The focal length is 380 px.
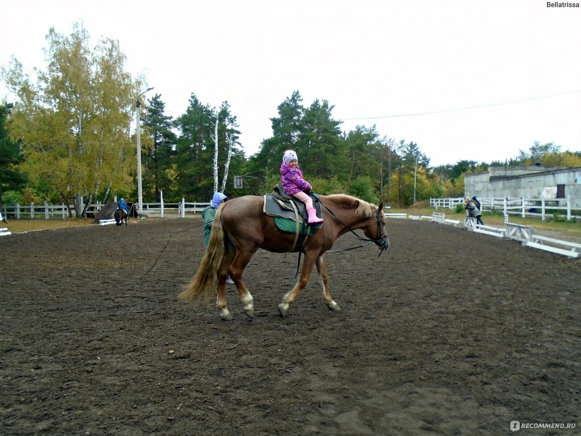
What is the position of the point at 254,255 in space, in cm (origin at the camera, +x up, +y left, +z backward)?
(-113, 108, -1128)

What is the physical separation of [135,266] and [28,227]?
16.9 meters

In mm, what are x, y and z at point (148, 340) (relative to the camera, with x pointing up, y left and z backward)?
(-1372, 1586, -4234)

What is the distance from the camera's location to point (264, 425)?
2617 millimetres

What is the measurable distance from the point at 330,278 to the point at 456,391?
466cm

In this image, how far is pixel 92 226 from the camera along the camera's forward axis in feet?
72.5

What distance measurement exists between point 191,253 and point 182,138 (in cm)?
3954

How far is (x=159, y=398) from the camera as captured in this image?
2963 millimetres

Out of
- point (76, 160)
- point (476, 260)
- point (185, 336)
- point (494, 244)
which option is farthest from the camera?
point (76, 160)

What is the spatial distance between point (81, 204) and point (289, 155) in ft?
96.9

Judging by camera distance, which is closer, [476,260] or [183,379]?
[183,379]

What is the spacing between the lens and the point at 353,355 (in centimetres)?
382

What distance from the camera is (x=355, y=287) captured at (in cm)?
685

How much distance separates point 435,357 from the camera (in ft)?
12.3

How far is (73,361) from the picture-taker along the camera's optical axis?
363 cm

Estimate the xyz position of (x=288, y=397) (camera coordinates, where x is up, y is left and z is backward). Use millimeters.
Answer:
(-1422, 14, -2996)

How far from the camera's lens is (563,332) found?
4391mm

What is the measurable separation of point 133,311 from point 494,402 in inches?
178

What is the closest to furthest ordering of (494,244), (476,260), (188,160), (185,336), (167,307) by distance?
1. (185,336)
2. (167,307)
3. (476,260)
4. (494,244)
5. (188,160)

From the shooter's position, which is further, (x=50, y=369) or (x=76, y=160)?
(x=76, y=160)

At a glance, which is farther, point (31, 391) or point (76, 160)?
point (76, 160)

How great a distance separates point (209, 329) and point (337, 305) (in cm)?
191

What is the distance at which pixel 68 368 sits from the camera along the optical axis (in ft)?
11.4
